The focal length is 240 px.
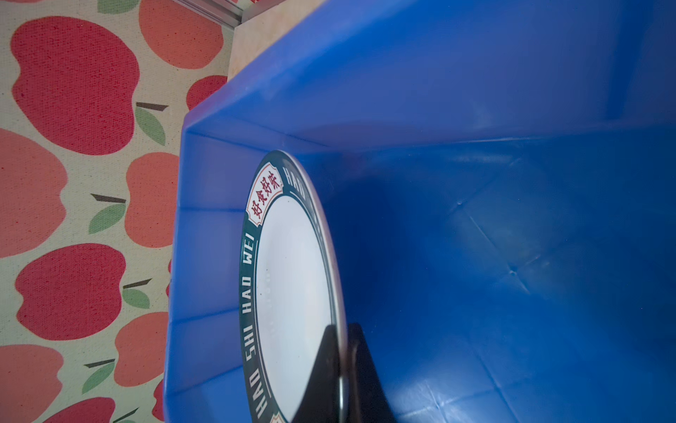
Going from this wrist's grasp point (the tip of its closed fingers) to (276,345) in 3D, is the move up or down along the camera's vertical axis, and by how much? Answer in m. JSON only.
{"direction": "down", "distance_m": 0.053}

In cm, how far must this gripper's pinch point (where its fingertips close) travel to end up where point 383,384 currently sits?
8.7

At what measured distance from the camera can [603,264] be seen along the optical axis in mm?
86

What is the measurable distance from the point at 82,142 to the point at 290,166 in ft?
1.57

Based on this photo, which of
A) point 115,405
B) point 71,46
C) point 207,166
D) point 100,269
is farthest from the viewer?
point 115,405

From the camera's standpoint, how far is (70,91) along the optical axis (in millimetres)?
365

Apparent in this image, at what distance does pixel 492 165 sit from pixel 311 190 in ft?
0.29

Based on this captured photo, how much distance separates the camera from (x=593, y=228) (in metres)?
0.09

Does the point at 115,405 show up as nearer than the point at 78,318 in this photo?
No

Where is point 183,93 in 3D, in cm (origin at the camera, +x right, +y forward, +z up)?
(-30.6, 45.7, 19.6)

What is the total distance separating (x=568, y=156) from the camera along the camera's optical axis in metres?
0.09

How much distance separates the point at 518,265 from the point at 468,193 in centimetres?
3.7

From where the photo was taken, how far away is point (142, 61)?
40.7 cm

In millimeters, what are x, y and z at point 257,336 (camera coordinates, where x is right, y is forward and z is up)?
(-73, 204, -109)

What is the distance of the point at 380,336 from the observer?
0.509 ft

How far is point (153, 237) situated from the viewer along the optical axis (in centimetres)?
49.2

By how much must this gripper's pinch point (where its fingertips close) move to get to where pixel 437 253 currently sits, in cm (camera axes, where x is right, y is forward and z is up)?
(5.4, 3.6, 2.4)

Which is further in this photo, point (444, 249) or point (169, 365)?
point (169, 365)

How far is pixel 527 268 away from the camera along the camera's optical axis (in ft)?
0.34

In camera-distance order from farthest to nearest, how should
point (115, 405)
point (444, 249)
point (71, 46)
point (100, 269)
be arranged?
point (115, 405), point (100, 269), point (71, 46), point (444, 249)

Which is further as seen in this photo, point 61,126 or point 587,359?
point 61,126

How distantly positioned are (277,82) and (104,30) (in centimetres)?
49.7

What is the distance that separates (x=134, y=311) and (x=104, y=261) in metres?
0.13

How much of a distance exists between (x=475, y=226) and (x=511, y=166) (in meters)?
0.03

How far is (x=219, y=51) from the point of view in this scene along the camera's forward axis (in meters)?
0.47

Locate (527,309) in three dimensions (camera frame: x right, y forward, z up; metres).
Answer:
(0.080, 0.102, -0.043)

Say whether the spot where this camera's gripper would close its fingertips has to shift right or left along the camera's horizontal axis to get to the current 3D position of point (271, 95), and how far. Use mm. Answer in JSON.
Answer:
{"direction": "left", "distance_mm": 28}
